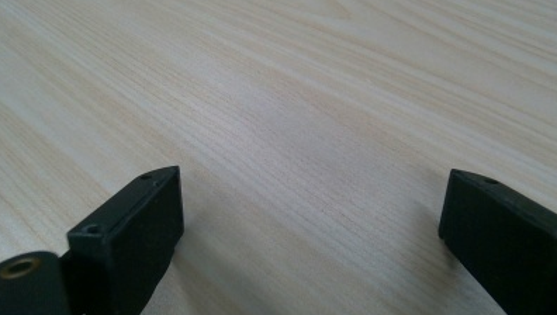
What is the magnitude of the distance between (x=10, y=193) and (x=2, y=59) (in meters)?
0.072

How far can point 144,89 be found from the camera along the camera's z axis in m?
0.131

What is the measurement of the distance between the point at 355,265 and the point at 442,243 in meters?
0.030

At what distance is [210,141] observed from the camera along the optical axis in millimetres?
119

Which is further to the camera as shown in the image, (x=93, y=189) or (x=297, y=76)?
(x=297, y=76)

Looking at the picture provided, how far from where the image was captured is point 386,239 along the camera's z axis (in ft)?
0.329

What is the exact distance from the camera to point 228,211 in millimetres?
106

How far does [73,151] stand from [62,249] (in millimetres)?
39

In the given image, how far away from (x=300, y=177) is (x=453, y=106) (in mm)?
72

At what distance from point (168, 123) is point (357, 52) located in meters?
0.089

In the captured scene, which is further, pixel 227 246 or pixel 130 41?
pixel 130 41

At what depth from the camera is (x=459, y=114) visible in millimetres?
123

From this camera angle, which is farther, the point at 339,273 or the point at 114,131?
the point at 114,131

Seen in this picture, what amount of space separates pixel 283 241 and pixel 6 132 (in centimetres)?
11.9

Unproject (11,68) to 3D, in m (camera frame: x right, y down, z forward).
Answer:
(-0.121, -0.040, 0.139)

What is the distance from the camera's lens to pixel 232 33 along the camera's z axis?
0.147m

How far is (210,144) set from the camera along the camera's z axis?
11.8 centimetres

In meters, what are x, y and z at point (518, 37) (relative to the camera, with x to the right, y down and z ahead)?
(0.114, -0.057, 0.144)

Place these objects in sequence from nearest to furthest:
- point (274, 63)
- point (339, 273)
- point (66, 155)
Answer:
point (339, 273) → point (66, 155) → point (274, 63)

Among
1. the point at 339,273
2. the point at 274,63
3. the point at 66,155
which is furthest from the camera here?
the point at 274,63

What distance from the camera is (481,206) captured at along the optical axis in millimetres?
70

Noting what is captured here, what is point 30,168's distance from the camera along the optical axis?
4.52 inches

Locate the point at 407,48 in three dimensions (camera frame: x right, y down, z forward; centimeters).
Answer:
(6.0, -5.1, 14.1)
